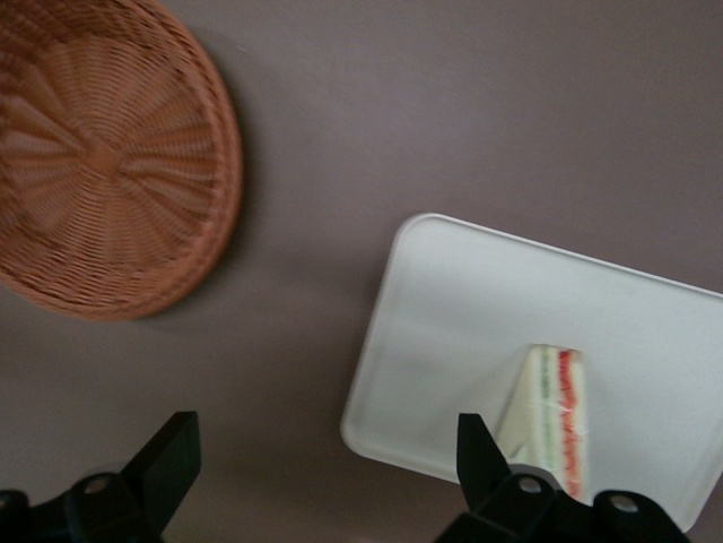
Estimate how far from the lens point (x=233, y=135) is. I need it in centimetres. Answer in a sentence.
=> Looking through the camera, point (x=233, y=135) is about 35.6 centimeters away.
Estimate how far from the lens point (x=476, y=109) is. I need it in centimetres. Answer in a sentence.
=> Looking through the camera, point (x=476, y=109) is about 38.8 centimeters away.
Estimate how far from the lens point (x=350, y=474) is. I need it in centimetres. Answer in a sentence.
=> Looking through the camera, point (x=350, y=474) is about 48.0 centimeters away.
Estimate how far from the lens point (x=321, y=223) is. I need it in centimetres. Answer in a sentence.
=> Looking through the camera, point (x=321, y=223) is about 42.2 centimeters away.
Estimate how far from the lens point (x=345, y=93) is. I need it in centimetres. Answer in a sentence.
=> Looking through the camera, point (x=345, y=93) is about 39.5 centimeters away.
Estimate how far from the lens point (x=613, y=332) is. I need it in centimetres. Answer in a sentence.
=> Looking through the camera, point (x=613, y=332) is about 42.0 centimeters away.
